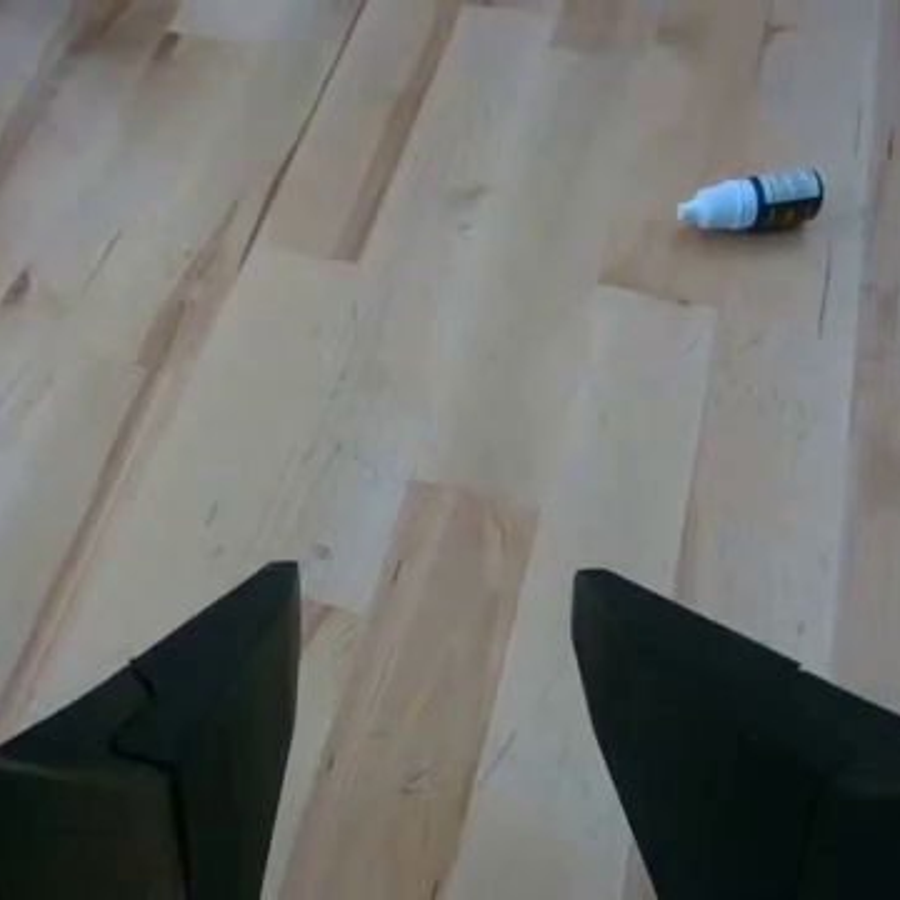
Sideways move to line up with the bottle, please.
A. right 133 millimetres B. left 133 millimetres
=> A
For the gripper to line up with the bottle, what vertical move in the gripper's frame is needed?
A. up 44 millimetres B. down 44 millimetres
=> A
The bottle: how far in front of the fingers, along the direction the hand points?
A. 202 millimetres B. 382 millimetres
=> A
